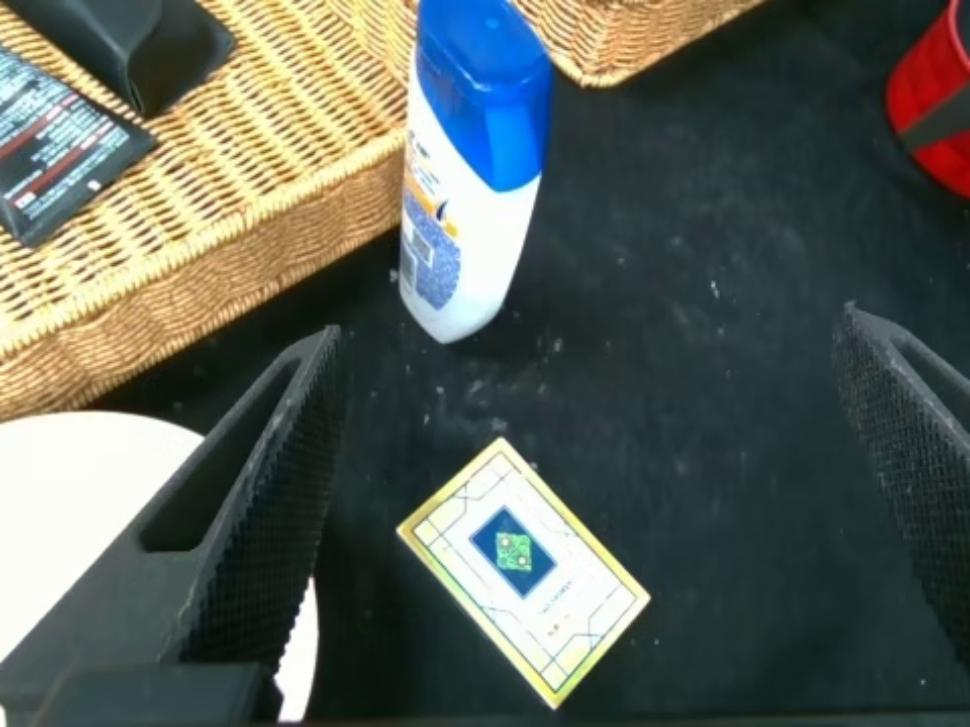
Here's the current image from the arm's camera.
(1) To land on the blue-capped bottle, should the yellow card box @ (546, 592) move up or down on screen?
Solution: Up.
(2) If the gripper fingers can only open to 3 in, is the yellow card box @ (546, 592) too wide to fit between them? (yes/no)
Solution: No.
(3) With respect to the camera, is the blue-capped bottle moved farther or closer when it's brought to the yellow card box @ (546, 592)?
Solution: Farther.
